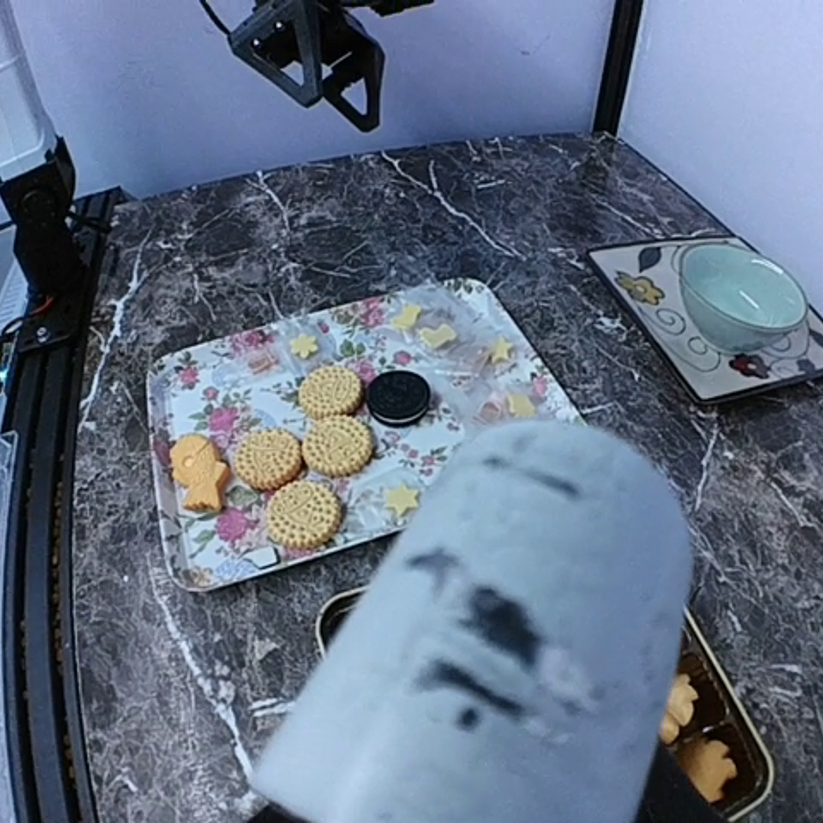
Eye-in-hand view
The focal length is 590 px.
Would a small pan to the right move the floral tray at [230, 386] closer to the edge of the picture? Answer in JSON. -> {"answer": "yes"}
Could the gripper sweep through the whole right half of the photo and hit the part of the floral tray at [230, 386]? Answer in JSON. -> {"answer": "no"}
